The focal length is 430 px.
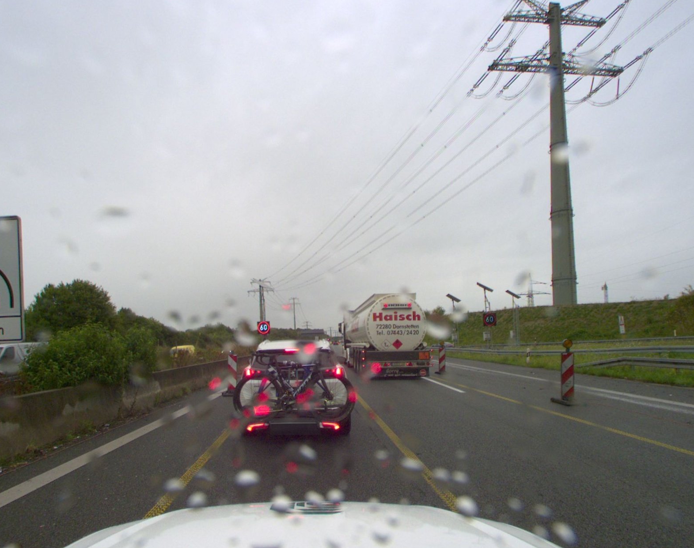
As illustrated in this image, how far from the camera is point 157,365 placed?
961 cm

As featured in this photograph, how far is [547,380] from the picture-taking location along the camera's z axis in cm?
1565

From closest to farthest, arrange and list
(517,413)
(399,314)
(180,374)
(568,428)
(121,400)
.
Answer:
(568,428) → (121,400) → (517,413) → (180,374) → (399,314)

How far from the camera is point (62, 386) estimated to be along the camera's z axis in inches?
255

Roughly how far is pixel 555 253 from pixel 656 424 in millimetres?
80650

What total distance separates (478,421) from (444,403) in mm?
2471

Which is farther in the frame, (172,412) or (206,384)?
(206,384)

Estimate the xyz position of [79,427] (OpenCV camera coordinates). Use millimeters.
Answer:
(-4486, 2503, 6406)

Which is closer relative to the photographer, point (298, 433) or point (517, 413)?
point (298, 433)

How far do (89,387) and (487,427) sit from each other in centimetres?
718

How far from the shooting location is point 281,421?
543cm

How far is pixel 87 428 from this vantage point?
260 inches

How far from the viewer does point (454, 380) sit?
1601cm

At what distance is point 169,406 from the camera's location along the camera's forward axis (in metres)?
9.45

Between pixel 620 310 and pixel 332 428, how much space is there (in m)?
64.6

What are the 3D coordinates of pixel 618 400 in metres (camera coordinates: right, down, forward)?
(6.27, 2.99, 10.49)

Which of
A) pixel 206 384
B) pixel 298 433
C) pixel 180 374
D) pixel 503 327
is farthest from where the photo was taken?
pixel 503 327

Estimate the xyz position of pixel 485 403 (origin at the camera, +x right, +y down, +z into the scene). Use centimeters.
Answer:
(317, 301, 1008)

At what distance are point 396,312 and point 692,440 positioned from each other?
10517 mm

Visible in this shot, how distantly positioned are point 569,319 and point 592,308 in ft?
10.1

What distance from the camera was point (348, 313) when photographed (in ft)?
92.6

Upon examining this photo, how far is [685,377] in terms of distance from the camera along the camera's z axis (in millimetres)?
14053

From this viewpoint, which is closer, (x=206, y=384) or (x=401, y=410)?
(x=401, y=410)
